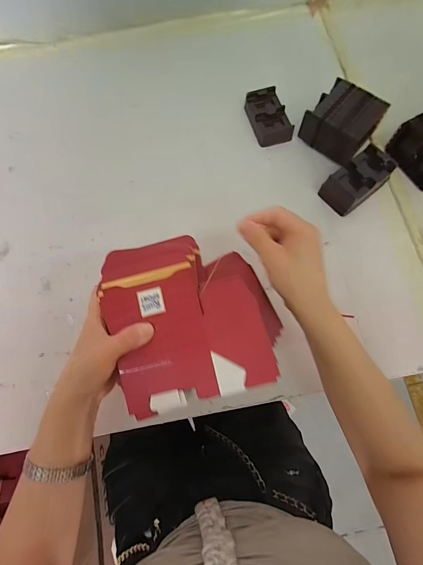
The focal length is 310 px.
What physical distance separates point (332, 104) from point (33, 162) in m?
0.48

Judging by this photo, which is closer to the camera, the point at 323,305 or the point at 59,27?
the point at 323,305

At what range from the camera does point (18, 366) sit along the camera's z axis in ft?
1.34

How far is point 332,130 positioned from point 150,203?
0.951ft

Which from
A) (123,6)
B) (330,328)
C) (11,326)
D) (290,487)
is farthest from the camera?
(123,6)

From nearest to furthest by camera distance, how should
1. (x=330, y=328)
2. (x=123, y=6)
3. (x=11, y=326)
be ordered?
(x=330, y=328), (x=11, y=326), (x=123, y=6)

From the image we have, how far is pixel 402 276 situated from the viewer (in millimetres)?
441

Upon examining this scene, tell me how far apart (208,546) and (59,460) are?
16.0 centimetres

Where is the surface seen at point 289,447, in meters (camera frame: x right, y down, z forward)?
(0.133, 0.281, 0.531)

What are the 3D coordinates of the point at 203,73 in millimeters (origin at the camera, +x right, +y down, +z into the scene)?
(-16, -427, 634)

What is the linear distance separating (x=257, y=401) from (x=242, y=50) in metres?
0.65

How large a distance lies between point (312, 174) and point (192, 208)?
7.83 inches

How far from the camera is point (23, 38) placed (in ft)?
1.93

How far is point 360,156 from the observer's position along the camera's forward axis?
0.47 metres

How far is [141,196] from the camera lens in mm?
489

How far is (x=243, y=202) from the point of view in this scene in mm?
482

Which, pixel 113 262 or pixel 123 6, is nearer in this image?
pixel 113 262

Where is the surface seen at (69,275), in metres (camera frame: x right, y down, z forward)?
(-0.205, -0.010, 0.447)

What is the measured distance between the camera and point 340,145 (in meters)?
0.46

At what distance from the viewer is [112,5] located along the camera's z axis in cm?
58.5

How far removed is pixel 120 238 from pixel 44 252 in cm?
11.0

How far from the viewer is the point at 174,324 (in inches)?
12.20

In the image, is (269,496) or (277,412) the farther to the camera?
(277,412)
